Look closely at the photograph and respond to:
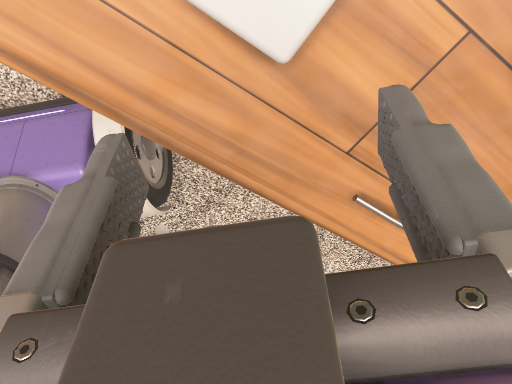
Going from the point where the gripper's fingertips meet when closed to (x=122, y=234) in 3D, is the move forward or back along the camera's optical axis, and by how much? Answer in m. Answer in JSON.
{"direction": "back", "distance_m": 0.019}

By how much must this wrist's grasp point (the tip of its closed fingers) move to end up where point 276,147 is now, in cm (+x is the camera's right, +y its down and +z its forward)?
(2.0, -2.2, 22.3)

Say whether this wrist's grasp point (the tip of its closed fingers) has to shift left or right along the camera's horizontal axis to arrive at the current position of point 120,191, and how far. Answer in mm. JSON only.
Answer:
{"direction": "left", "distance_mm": 47}

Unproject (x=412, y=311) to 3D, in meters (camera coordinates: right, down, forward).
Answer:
(0.026, 0.020, 0.066)

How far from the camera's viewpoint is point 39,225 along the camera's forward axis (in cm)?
83.9

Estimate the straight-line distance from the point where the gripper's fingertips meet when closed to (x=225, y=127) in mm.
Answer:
213

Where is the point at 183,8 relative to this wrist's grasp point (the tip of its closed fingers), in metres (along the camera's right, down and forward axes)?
(-0.053, -0.116, 0.141)

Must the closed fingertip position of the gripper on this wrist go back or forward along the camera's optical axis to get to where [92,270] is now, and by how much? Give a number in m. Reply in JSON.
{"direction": "back", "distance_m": 0.042}

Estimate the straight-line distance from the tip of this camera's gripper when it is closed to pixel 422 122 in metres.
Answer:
0.062

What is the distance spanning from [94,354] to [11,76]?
50.86 inches

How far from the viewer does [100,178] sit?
13.1 cm

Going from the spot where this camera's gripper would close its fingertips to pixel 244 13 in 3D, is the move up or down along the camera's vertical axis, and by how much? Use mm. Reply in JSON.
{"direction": "up", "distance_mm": 104}

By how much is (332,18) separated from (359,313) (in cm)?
28.4

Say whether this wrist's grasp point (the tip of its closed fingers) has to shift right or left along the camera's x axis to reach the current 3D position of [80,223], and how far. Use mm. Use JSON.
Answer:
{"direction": "left", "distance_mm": 50}

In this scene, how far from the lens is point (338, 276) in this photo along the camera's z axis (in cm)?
7.3

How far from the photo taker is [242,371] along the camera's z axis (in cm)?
4.1

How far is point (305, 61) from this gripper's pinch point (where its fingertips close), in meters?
0.193

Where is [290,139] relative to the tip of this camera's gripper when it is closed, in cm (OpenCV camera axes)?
(3.3, -2.9, 21.7)

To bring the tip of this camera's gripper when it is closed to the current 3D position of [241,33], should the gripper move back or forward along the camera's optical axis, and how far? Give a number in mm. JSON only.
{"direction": "forward", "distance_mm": 130}

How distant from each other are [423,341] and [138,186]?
12.4 centimetres
